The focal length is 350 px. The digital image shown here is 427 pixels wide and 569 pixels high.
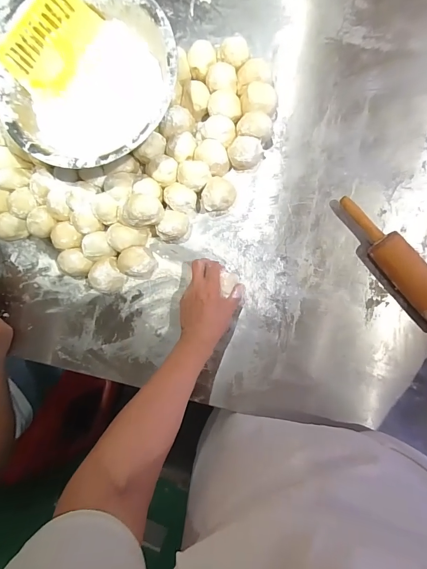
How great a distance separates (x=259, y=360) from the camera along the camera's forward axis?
0.601 metres

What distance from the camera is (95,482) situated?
37.3 centimetres

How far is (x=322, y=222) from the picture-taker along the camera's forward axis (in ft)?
1.916

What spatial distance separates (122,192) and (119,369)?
313 millimetres

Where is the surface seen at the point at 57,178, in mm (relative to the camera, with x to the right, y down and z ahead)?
(-267, -183, 600)

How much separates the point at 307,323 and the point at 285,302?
0.050 meters

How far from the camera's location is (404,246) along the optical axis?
1.708 ft

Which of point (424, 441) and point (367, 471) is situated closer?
point (367, 471)

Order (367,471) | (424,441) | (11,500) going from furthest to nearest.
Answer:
(11,500)
(424,441)
(367,471)

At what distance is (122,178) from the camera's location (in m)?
0.577

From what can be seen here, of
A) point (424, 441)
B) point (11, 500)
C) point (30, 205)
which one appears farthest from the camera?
point (11, 500)

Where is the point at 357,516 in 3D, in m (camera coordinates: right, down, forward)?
(0.109, 0.175, 0.266)

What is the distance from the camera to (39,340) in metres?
0.677

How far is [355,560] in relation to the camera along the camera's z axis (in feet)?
0.699

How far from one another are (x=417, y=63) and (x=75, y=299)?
0.722 m

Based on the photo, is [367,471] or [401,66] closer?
[367,471]

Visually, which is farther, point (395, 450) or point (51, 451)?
point (51, 451)

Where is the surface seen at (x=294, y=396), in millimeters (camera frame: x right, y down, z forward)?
(137, 187, 590)

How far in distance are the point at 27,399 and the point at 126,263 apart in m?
0.532

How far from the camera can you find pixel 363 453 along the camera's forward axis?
0.393 meters

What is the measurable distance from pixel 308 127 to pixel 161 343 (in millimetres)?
456

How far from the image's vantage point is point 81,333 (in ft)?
2.141

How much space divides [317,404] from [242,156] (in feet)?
1.398
